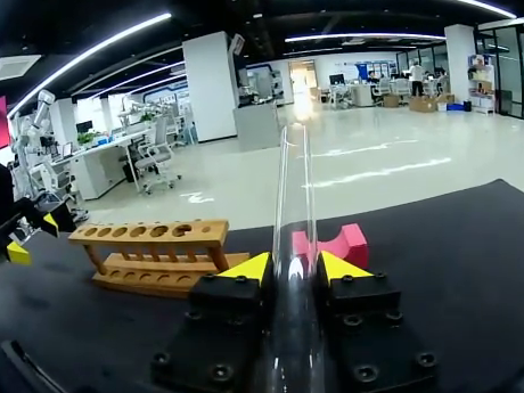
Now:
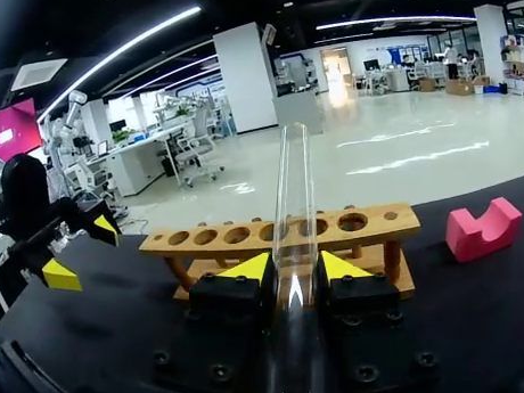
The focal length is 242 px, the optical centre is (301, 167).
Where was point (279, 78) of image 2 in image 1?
[244, 88]
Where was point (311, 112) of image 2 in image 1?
[270, 124]
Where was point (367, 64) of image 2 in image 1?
[332, 78]
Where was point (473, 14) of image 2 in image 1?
[443, 33]
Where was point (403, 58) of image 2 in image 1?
[369, 74]
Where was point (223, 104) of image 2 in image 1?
[187, 111]
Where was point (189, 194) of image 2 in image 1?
[147, 201]
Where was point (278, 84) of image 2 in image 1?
[241, 95]
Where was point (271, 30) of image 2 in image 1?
[240, 40]
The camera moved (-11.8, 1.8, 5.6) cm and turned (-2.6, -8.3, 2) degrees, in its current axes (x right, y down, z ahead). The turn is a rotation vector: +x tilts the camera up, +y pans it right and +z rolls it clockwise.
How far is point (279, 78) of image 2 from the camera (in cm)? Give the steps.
In image 1: (244, 88)
Lens distortion: too large to triangulate
Depth by eye ~ 524.1 cm
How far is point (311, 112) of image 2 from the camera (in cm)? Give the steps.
In image 1: (270, 124)
Lens distortion: small
With the camera's turn undone = (270, 124) rotated by (2.6, 8.3, -2) degrees = (303, 113)
Disparity in x = 303 - 311 = -8 px, too small to triangulate
Depth by eye ~ 384.8 cm
